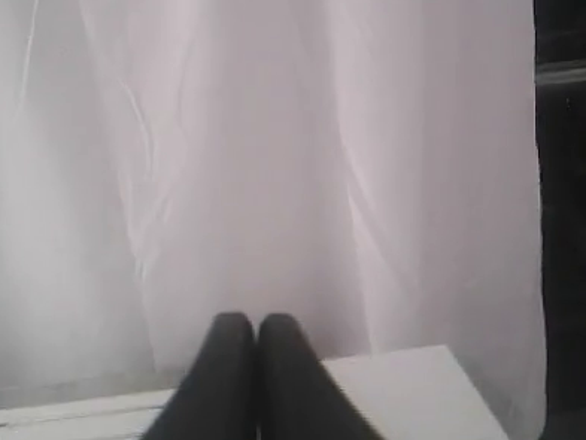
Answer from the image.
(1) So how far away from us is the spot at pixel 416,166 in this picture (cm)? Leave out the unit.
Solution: 72.1
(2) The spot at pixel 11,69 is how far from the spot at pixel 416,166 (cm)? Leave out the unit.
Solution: 39.1
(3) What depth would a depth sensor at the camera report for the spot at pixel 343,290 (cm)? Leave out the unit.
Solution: 77.2
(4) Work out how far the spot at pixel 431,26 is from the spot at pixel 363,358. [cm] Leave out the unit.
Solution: 34.5
